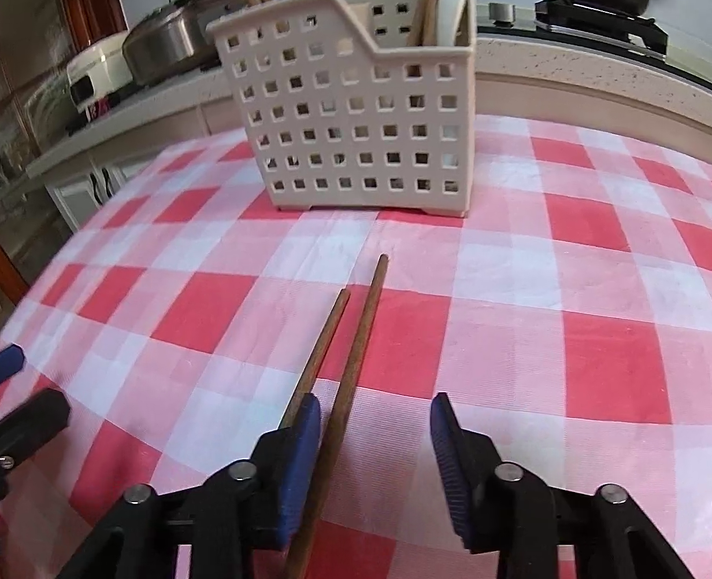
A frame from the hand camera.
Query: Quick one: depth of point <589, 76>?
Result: 25.4 cm
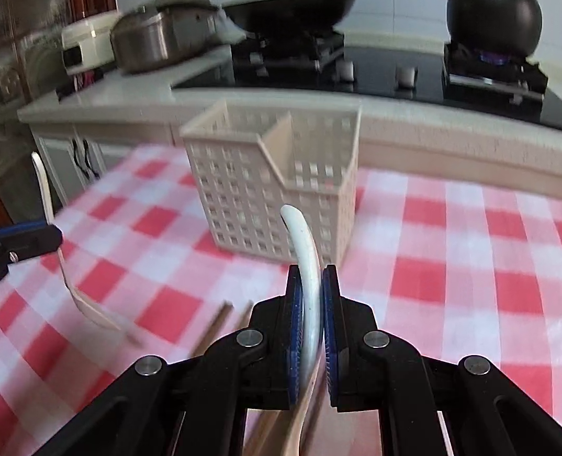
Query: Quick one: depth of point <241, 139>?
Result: 24.7 cm
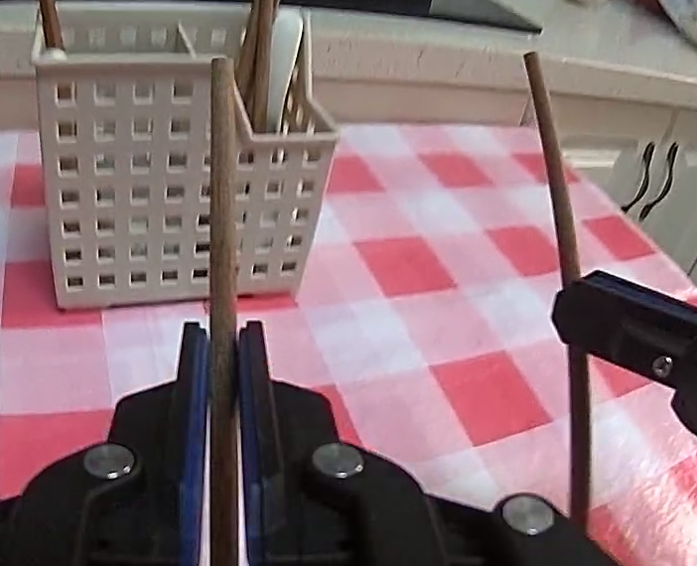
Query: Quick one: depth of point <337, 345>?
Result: 34.0 cm
